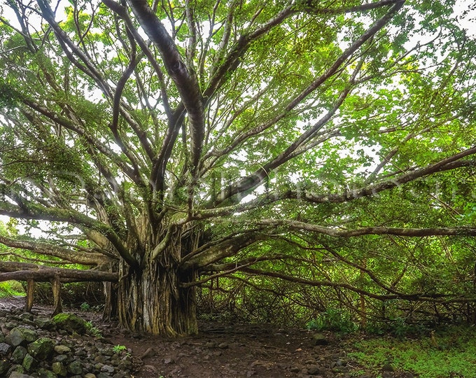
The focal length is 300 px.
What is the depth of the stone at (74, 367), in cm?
318.0
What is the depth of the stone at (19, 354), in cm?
295.7
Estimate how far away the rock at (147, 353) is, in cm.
422.3
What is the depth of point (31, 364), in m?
2.91
